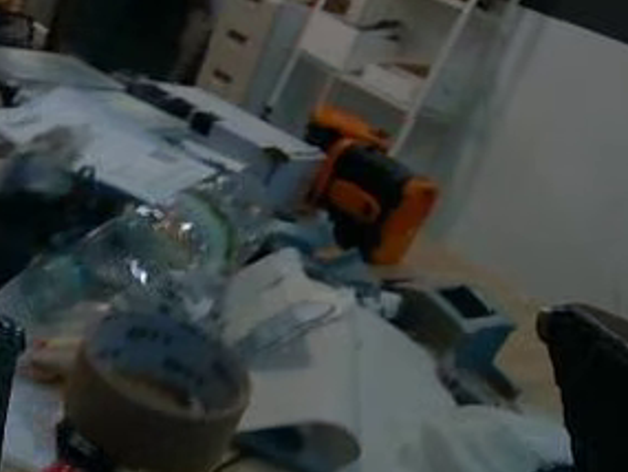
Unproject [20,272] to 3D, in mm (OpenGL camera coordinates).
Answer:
(-162, -19, -484)

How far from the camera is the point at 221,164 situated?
2.687ft

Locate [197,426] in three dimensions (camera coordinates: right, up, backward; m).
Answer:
(-0.054, -0.086, -0.410)

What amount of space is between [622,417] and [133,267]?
456 mm

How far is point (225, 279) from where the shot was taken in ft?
1.922

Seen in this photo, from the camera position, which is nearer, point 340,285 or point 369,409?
point 369,409

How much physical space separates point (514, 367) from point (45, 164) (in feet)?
1.329

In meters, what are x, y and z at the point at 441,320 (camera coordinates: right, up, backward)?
(0.093, -0.061, -0.676)

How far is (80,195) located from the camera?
1.858ft

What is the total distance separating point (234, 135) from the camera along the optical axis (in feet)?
2.811

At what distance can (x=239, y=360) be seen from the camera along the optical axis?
0.460m

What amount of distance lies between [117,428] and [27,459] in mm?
43

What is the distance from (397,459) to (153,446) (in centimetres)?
15.4

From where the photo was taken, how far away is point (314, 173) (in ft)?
2.890

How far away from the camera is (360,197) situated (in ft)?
2.784

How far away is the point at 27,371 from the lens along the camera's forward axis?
42.8cm

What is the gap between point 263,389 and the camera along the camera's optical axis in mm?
483

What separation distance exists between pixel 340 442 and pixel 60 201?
0.750ft
